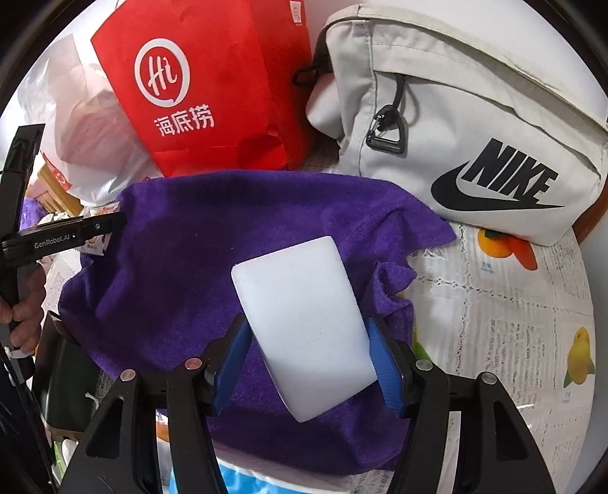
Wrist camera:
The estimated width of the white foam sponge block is 4.9 centimetres.
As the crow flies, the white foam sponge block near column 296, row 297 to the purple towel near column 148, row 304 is 16.7 centimetres.
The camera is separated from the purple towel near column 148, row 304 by 18.1 centimetres.
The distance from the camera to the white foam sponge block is 10.4 centimetres.
